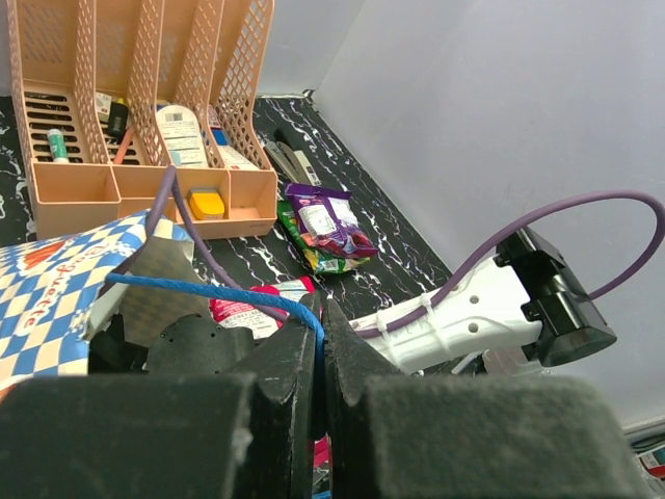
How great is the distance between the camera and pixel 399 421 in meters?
0.031

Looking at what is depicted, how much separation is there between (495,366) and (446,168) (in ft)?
1.659

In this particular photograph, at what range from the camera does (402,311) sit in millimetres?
328

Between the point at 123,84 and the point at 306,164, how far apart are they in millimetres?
342

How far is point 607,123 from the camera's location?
66.3 centimetres

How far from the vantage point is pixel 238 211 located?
2.228ft

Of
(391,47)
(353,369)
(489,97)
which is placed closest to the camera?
(353,369)

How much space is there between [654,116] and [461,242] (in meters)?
0.391

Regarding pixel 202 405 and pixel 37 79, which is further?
pixel 37 79

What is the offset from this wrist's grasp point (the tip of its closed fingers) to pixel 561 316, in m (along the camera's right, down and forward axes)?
(0.169, 0.026, 0.136)

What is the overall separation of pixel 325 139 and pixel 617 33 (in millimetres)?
571

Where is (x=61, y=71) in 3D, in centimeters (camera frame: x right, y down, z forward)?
(-40.7, -28.0, 62.0)

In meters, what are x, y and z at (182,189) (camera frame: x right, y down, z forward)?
(-0.208, -0.091, 0.591)

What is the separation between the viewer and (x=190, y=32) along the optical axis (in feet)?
2.136

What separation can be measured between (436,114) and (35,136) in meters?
0.725

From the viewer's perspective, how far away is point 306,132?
942 millimetres

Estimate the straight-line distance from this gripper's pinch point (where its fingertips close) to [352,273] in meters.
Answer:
0.581

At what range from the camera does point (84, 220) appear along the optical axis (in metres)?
0.478

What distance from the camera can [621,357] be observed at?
2.403 feet

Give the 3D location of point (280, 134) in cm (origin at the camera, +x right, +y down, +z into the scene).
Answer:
(-8.9, -23.1, 80.0)

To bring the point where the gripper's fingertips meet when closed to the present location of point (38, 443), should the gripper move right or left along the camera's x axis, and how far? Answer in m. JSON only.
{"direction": "left", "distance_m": 0.019}

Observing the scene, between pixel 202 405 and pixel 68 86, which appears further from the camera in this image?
pixel 68 86

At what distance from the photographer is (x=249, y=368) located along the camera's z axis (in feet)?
0.267

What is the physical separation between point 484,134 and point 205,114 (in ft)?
1.749

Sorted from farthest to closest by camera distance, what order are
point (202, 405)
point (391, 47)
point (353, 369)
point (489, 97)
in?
1. point (391, 47)
2. point (489, 97)
3. point (353, 369)
4. point (202, 405)

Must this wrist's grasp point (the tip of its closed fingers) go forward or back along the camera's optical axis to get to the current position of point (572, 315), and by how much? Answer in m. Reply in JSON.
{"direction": "forward", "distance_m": 0.134}

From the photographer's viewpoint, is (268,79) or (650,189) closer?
(650,189)
